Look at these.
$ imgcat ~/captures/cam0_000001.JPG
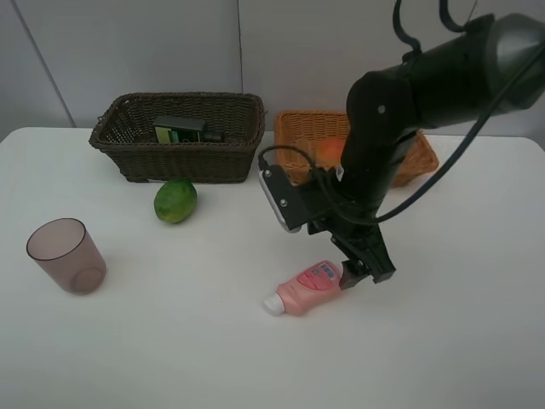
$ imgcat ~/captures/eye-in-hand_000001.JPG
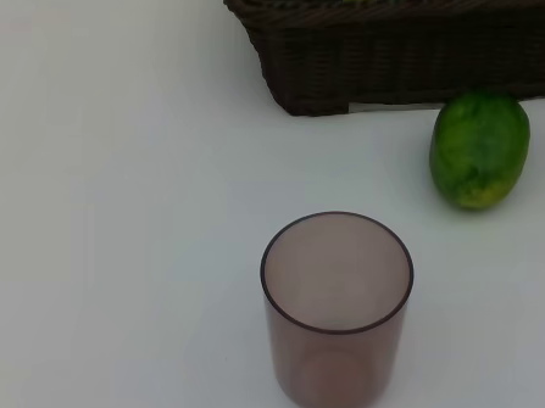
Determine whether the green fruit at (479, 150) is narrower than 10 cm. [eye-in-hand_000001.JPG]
Yes
